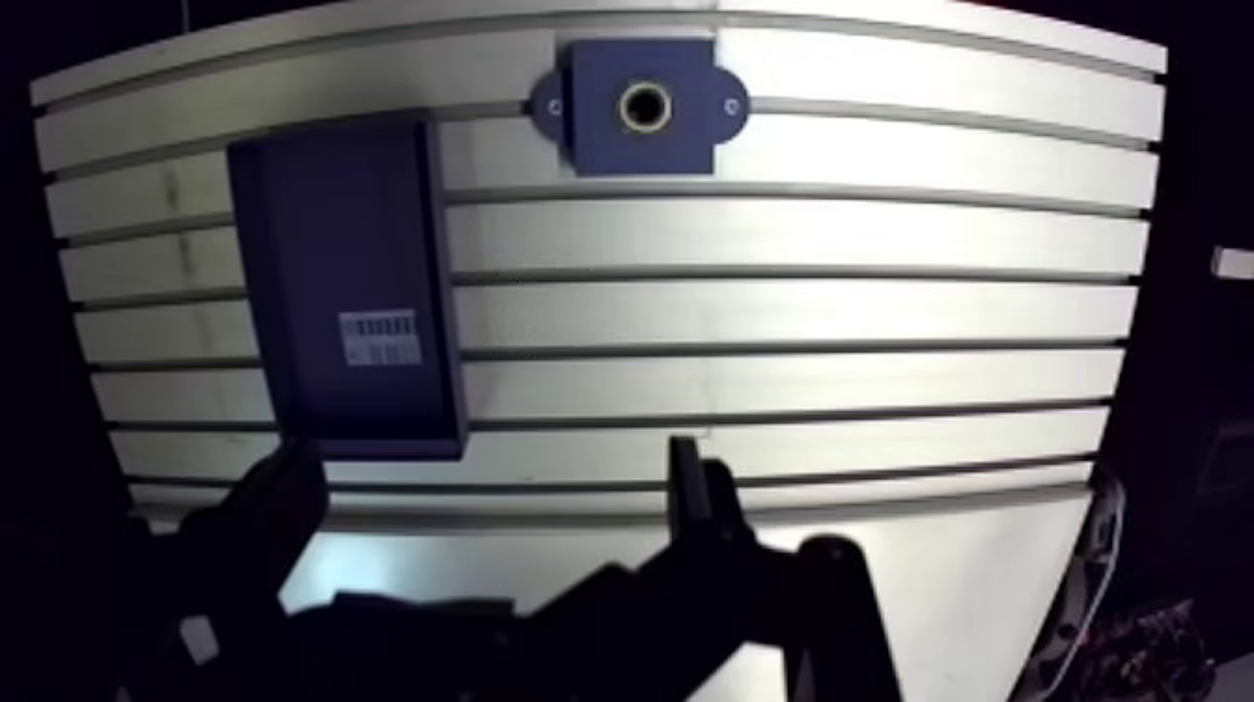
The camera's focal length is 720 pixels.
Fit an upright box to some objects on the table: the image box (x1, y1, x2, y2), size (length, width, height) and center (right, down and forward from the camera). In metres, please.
- blue block with hole: [530, 39, 750, 176]; [0.115, 0.072, 0.027]; [0.008, -0.133, 0.372] m

